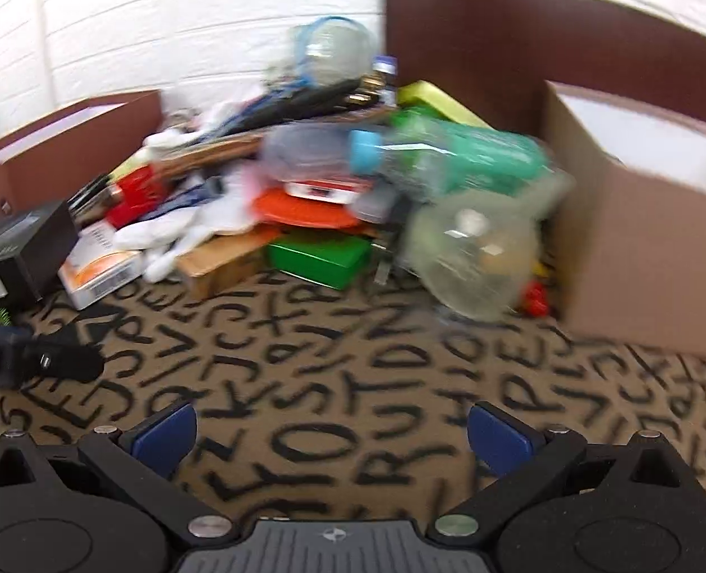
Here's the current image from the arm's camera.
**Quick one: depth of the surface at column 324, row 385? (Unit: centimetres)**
22.7 centimeters

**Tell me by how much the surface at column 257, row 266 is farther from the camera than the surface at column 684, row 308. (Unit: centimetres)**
10.5 centimeters

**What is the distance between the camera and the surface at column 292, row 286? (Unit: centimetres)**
30.4 centimeters

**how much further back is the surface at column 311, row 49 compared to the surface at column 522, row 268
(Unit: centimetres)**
10.4 centimeters

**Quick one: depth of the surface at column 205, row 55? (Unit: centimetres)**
52.6 centimeters

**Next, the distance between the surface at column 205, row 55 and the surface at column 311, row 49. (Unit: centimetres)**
27.7 centimeters

